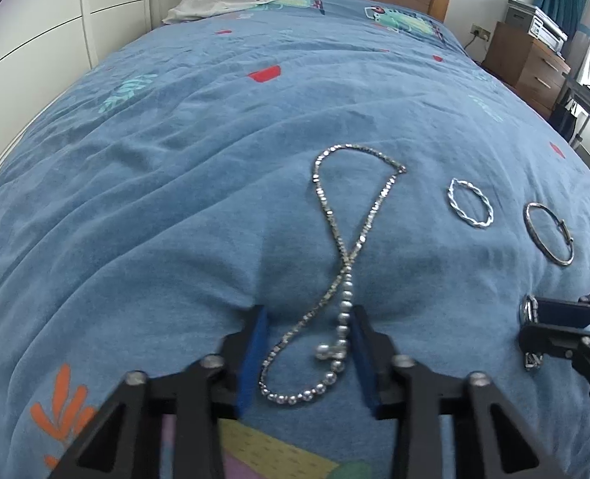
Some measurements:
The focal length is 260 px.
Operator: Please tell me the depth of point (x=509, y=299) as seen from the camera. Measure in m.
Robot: In this image, the depth of point (x=509, y=299) is roughly 0.115 m.
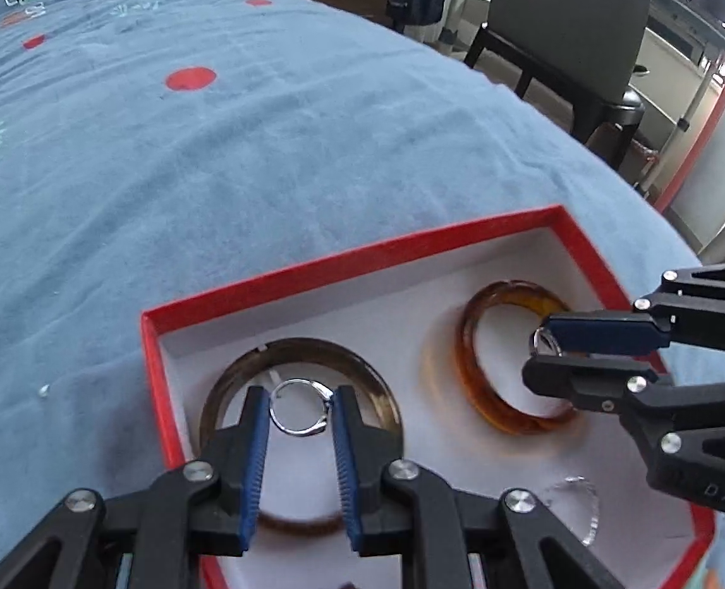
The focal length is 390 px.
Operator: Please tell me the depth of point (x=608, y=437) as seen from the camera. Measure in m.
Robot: In this image, the depth of point (x=608, y=437) is roughly 0.161 m.
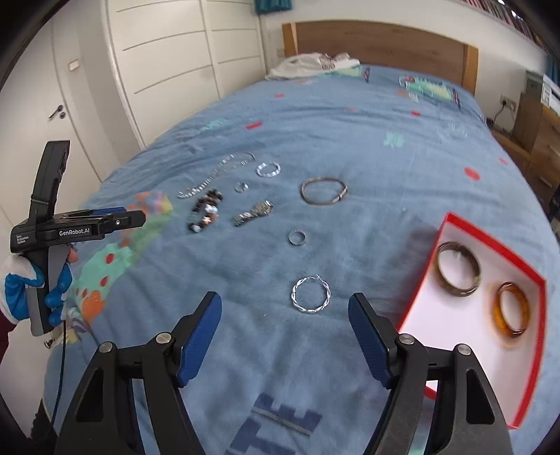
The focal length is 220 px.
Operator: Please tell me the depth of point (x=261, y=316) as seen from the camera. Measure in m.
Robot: In this image, the depth of point (x=261, y=316) is roughly 0.205 m.
